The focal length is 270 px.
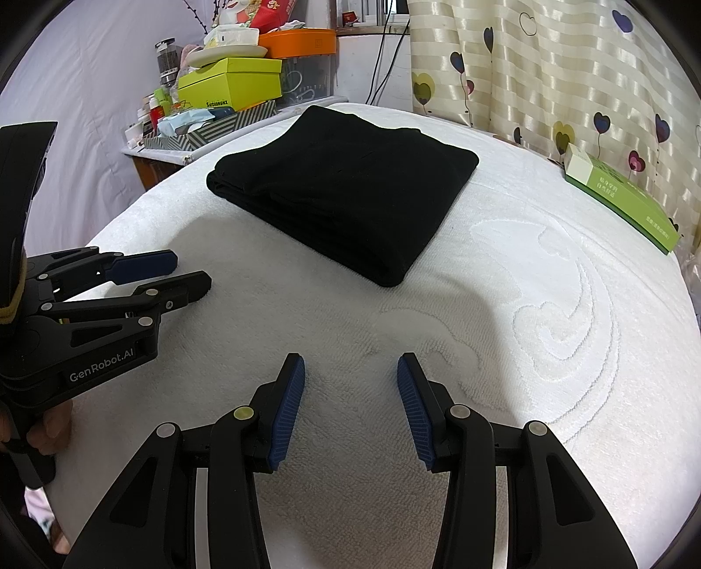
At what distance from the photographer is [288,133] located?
0.831 ft

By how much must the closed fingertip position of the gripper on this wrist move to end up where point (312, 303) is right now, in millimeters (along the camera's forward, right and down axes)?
(19, -21, -31)

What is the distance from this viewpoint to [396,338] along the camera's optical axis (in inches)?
5.24

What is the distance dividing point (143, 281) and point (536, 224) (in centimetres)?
33.4

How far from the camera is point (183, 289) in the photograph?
134 mm

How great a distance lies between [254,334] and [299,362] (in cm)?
3.8

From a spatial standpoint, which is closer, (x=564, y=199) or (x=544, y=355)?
(x=544, y=355)

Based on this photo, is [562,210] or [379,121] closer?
[562,210]

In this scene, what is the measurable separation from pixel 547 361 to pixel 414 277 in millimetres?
96

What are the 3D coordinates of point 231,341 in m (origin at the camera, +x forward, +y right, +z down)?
(0.132, -0.062, 0.026)

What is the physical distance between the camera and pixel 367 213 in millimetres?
145

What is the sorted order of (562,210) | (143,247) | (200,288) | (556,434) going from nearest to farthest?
(556,434)
(200,288)
(143,247)
(562,210)

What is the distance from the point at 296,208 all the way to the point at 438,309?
105 millimetres

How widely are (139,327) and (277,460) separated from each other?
0.075 meters

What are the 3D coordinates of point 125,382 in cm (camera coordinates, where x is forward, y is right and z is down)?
(11.2, -13.2, 5.3)

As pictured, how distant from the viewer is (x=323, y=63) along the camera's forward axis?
519mm

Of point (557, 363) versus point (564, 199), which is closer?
point (557, 363)

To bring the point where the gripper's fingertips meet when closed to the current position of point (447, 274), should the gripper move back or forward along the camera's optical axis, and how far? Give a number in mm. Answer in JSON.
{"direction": "forward", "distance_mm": 31}

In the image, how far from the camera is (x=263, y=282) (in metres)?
0.159

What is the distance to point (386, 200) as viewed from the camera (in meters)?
0.160

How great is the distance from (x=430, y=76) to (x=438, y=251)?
45.0 cm

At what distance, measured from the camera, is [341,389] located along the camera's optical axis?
0.117 m

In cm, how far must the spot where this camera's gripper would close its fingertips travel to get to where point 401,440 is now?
4.4

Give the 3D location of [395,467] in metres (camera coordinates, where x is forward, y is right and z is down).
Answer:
(0.093, 0.019, 0.072)

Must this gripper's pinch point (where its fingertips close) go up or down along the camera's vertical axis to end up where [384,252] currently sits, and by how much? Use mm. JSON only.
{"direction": "up", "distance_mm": 58}

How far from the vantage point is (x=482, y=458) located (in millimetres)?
54

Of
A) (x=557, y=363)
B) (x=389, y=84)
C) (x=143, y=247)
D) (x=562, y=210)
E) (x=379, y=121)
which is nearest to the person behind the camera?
(x=557, y=363)
